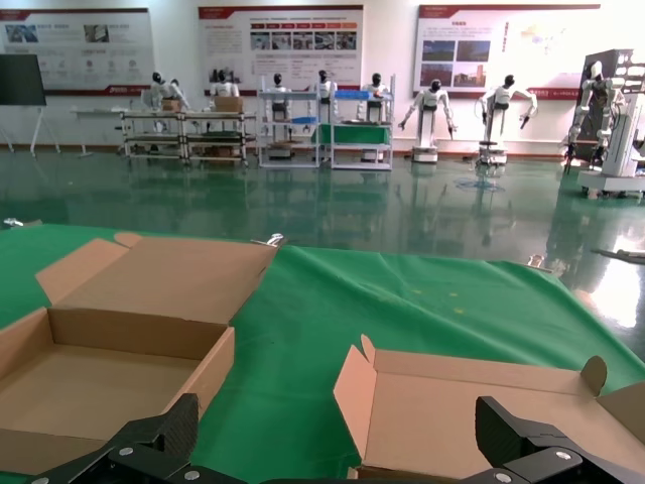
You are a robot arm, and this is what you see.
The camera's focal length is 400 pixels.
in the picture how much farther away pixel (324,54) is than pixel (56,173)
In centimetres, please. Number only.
71

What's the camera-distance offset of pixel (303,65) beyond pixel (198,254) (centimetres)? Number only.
466

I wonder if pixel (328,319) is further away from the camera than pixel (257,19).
no

